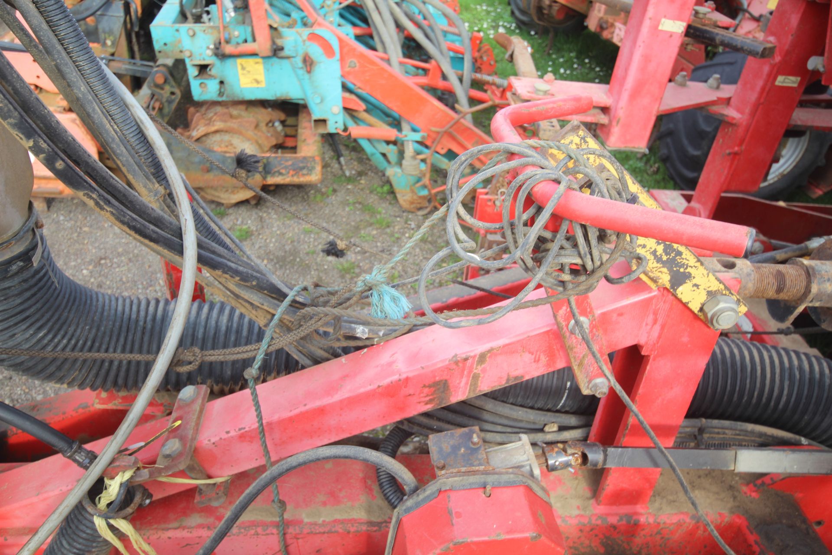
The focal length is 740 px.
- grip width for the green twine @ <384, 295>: 50 millimeters.
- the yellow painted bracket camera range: 1166 millimeters.
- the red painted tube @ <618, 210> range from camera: 958 millimeters.
